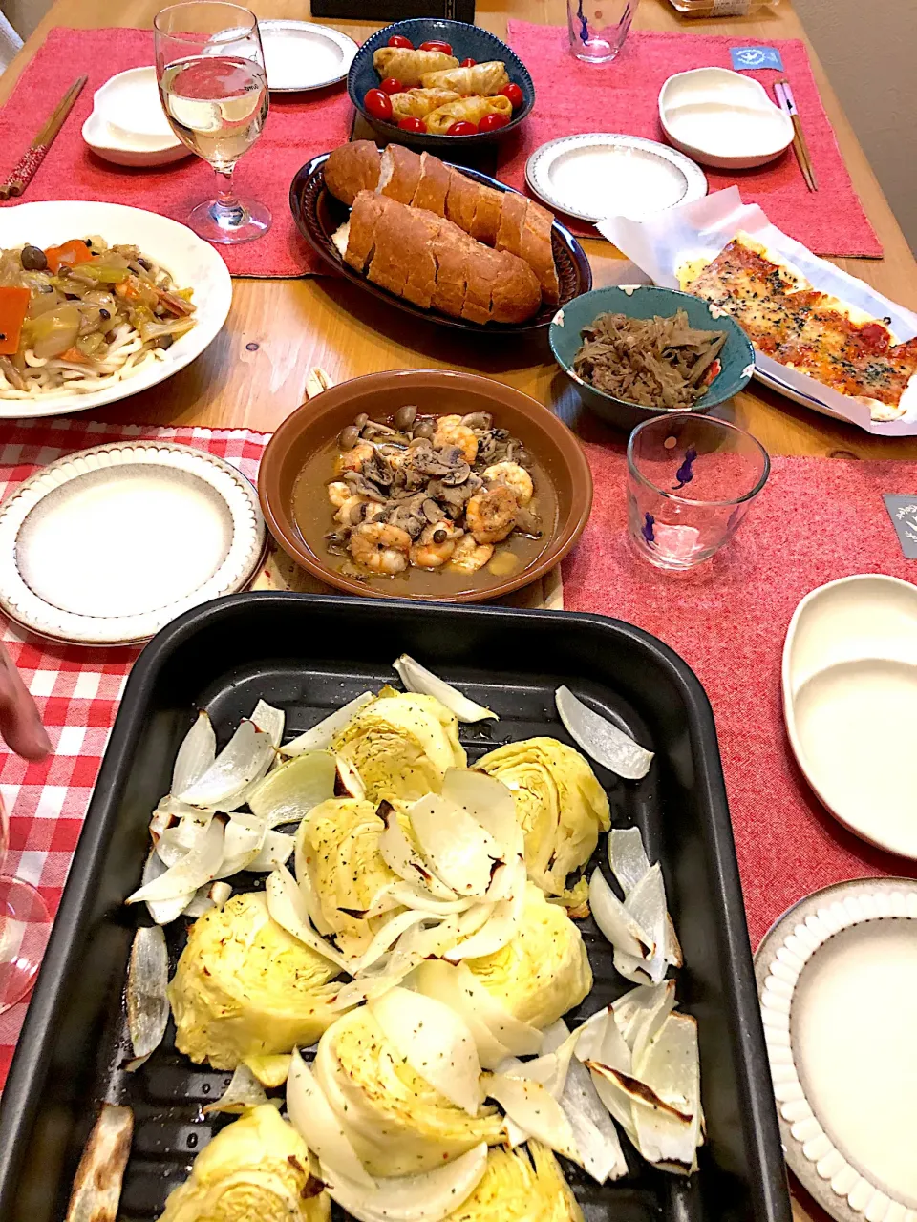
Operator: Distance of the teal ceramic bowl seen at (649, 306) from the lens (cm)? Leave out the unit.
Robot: 89.5
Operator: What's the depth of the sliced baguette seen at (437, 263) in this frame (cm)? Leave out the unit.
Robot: 88.0
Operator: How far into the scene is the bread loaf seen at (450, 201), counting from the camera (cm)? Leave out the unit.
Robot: 92.5
